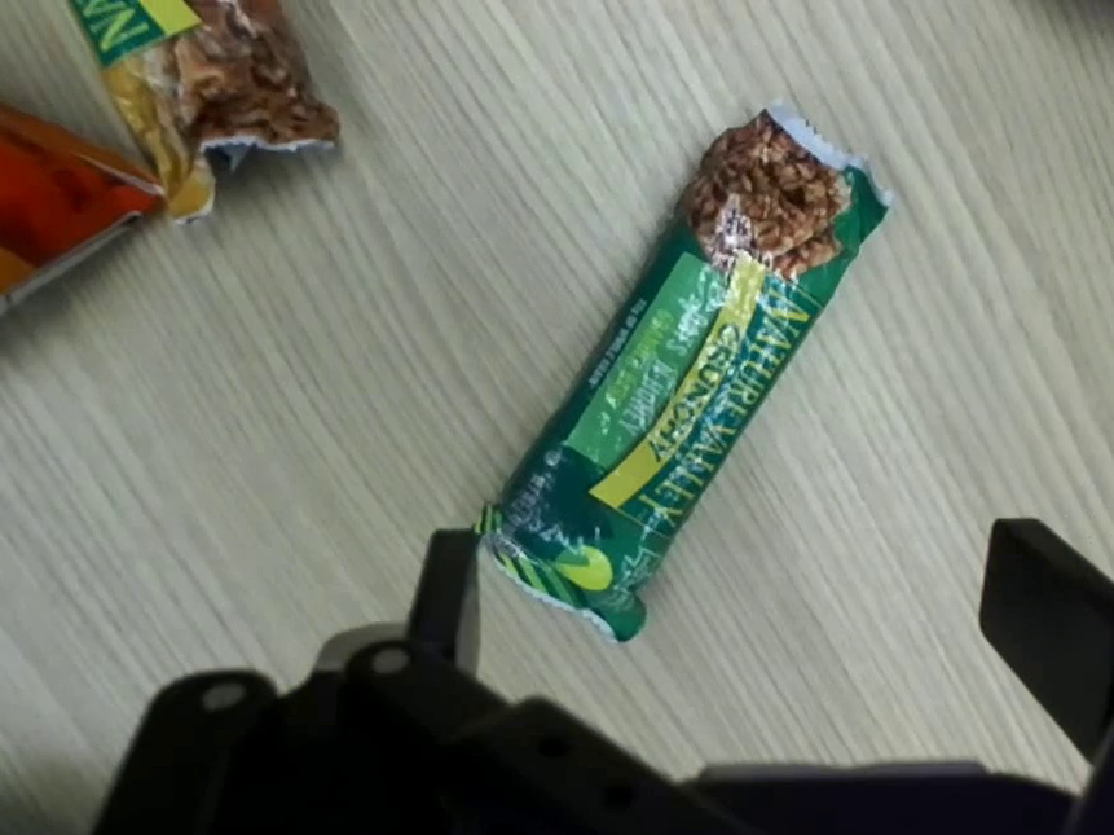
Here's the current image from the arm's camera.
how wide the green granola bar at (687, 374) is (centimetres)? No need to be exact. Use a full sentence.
Side to side, the width of the green granola bar at (687, 374) is about 4 centimetres.
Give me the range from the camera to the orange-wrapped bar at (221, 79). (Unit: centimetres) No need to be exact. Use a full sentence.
The estimated depth of the orange-wrapped bar at (221, 79) from the camera is 21 centimetres.
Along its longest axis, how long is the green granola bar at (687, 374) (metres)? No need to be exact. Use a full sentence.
Lengthwise, the green granola bar at (687, 374) comes in at around 0.13 metres.
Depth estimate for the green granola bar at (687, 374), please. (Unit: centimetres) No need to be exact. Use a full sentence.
From where the picture was taken, the green granola bar at (687, 374) is about 22 centimetres away.
